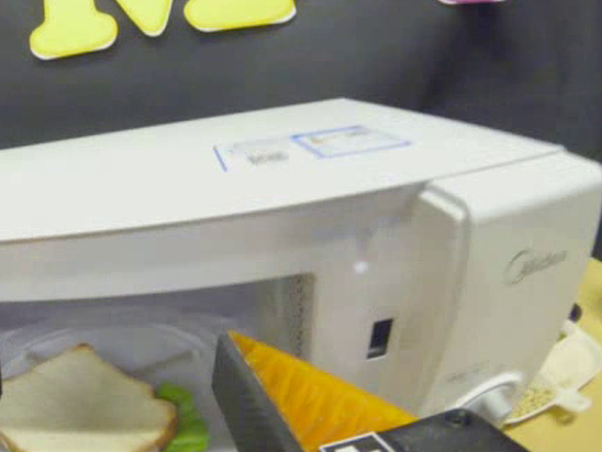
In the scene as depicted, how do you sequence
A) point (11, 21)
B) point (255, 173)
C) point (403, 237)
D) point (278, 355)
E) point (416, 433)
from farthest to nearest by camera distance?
point (11, 21) → point (255, 173) → point (403, 237) → point (278, 355) → point (416, 433)

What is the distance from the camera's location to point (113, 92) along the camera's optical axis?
48.9cm

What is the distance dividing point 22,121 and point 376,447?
550 millimetres

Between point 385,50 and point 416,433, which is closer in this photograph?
point 416,433

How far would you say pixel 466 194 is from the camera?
0.554ft

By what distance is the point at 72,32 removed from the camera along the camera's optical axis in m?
0.447

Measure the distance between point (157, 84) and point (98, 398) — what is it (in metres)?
0.415

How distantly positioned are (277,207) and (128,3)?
0.470m

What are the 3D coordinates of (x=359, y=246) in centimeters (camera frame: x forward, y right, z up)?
(17.4, 2.3, -0.9)

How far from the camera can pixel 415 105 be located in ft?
2.016

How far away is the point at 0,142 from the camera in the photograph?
0.454 metres

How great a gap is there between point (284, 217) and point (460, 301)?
0.080 meters

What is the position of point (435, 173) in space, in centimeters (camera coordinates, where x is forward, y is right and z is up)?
(18.8, 6.0, 2.3)

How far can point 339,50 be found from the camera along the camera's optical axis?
0.568m

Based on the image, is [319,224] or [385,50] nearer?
[319,224]

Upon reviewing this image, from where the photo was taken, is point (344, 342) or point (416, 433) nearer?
point (416, 433)

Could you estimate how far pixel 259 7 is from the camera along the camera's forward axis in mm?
522

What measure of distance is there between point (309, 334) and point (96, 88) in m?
0.449

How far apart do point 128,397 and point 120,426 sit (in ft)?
0.109

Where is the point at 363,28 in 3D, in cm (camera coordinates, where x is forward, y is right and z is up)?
(56.8, 11.1, 29.1)

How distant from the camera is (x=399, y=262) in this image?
0.185 m

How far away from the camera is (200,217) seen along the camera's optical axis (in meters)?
0.155

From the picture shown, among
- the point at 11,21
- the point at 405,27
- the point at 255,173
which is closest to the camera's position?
the point at 255,173
